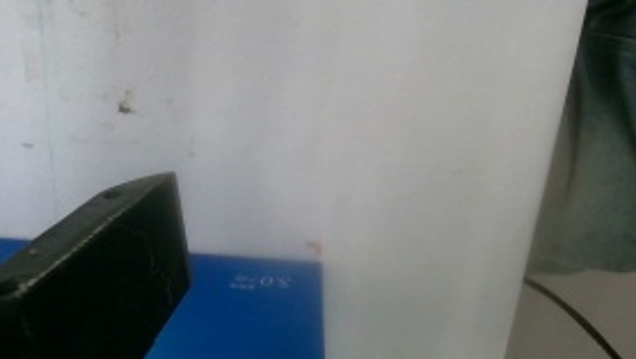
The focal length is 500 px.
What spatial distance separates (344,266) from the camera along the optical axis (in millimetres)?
321

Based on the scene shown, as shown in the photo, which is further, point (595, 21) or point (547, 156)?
point (595, 21)

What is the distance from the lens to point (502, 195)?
1.006 ft

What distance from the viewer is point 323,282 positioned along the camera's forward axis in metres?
0.324

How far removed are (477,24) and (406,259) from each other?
0.500 ft

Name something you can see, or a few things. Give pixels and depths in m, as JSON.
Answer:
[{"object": "blue box", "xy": [227, 355], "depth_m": 0.228}]

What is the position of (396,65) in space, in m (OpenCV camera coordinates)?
(0.046, -0.066, 0.282)

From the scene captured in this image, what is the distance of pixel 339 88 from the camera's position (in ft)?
0.937

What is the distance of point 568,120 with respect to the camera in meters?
0.417

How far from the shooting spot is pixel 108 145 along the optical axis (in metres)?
0.295

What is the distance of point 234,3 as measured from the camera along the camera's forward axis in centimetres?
27.2

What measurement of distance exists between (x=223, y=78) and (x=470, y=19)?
143 millimetres

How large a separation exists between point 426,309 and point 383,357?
4.7cm

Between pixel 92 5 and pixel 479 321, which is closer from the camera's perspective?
pixel 92 5

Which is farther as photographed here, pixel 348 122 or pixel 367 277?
pixel 367 277

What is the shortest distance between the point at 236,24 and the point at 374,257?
0.162m

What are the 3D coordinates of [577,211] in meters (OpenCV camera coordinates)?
(0.227, 0.028, 0.409)

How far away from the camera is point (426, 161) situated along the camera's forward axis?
0.983 ft
